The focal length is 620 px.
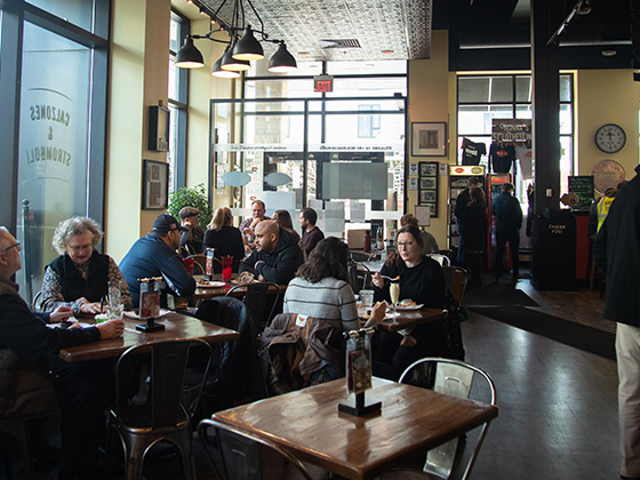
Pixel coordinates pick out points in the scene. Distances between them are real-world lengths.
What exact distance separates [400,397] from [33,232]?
4984mm

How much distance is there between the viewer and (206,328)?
350 centimetres

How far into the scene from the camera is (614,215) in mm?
3211

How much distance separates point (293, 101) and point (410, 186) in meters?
3.71

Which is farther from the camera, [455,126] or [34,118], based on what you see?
[455,126]

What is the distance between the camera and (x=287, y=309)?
11.5 feet

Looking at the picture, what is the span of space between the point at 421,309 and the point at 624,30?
9.62m

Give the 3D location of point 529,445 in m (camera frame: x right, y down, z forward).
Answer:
(1.29, 1.26, 3.77)

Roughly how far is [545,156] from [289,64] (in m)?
5.44

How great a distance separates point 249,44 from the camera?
19.8 feet

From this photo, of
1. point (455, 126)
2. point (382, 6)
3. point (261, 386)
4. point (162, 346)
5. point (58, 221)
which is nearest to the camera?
point (162, 346)

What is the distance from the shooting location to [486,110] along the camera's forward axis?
14.2 meters

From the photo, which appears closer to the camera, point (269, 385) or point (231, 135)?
point (269, 385)

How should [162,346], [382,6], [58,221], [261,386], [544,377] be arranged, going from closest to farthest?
[162,346] < [261,386] < [544,377] < [58,221] < [382,6]

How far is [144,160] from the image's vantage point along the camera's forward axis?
761 centimetres

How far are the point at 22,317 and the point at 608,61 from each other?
13539 mm

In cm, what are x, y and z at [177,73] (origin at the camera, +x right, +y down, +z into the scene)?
(-232, -272, 1020)

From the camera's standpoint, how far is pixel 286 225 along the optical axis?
279 inches

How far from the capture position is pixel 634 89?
13.5 meters

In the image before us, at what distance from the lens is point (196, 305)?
17.1 feet

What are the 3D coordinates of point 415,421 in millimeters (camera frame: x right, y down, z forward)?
(324, 613, 2091)

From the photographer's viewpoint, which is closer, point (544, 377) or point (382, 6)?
point (544, 377)

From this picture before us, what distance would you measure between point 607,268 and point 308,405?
1953mm
